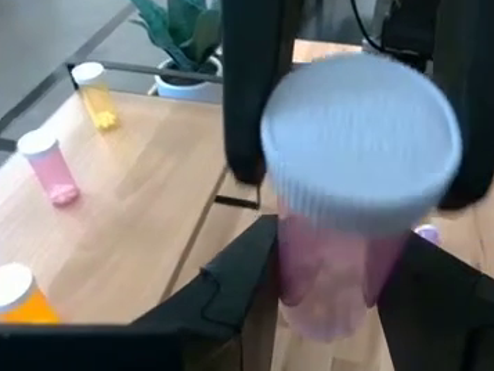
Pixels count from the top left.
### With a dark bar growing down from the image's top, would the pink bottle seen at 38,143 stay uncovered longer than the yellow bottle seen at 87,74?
yes

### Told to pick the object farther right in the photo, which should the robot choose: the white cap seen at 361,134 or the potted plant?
the white cap

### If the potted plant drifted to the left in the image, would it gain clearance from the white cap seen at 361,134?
yes

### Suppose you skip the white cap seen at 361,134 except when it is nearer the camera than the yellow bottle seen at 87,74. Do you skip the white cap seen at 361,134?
no

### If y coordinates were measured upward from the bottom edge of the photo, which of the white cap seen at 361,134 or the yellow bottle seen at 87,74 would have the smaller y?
the white cap

